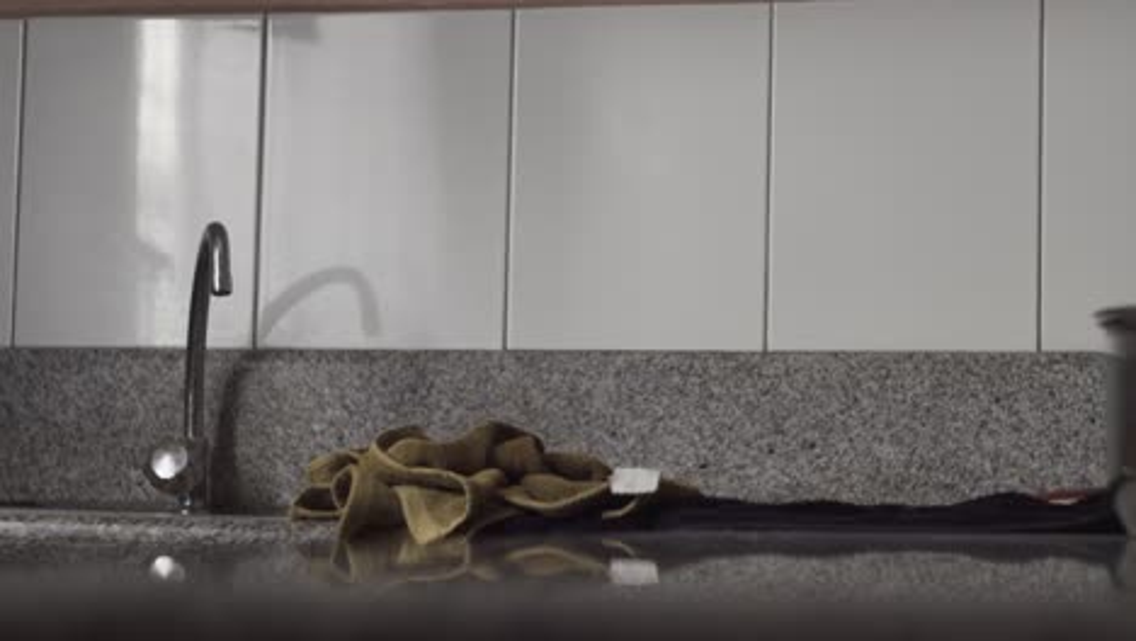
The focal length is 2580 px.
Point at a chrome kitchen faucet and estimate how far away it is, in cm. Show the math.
Location: (195, 445)
Opposite edges: (180, 508), (217, 224)
Span in the image = √((217 − 180)² + (508 − 224)²) = 286 px
Real span ≈ 32.1 cm
Depth = focal length × real span ÷ span in the image = 2580 × 32.1 ÷ 286 = 289.6 cm
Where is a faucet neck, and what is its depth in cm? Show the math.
Location: (200, 319)
Opposite edges: (188, 438), (217, 224)
Span in the image = √((217 − 188)² + (438 − 224)²) = 216 px
Real span ≈ 24.1 cm
Depth = focal length × real span ÷ span in the image = 2580 × 24.1 ÷ 216 = 287.9 cm
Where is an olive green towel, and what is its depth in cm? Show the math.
Location: (462, 486)
Opposite edges: (302, 491), (695, 491)
Span in the image = 695 − 302 = 393 px
Real span ≈ 36.7 cm
Depth = focal length × real span ÷ span in the image = 2580 × 36.7 ÷ 393 = 240.9 cm
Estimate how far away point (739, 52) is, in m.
2.955
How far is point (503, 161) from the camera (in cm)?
298.6
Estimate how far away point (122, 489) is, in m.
3.019
